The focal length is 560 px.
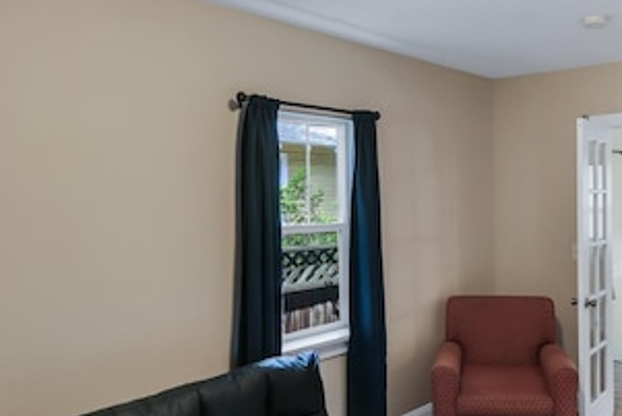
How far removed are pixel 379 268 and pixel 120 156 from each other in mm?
1494

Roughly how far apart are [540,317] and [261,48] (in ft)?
8.04

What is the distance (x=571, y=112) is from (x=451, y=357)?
194 centimetres

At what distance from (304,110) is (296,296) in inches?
41.6

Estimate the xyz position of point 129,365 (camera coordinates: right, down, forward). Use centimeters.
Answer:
(-73, 67, 265)

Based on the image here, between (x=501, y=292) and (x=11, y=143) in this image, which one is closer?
(x=11, y=143)

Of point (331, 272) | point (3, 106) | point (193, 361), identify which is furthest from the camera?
point (331, 272)

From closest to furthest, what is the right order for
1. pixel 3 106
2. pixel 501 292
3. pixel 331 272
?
pixel 3 106 → pixel 331 272 → pixel 501 292

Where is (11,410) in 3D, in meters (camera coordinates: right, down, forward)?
(-1.05, 0.74, 2.38)

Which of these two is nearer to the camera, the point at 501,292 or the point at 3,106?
the point at 3,106

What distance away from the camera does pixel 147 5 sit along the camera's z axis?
2.71 meters

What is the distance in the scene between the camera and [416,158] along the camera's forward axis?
3.75 metres

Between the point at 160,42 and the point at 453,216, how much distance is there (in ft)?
7.34

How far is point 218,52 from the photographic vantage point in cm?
291

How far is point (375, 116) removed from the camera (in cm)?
338

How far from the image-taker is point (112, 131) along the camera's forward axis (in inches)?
103

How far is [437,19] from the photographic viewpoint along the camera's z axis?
2877 millimetres

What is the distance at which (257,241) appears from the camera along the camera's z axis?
2874 millimetres

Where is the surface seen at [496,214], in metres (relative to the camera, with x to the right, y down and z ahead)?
(1.50, 0.05, 4.30)

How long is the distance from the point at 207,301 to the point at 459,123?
2.23m

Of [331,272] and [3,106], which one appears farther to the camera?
[331,272]

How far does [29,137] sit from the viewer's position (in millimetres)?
2428

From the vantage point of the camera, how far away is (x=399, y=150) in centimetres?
366
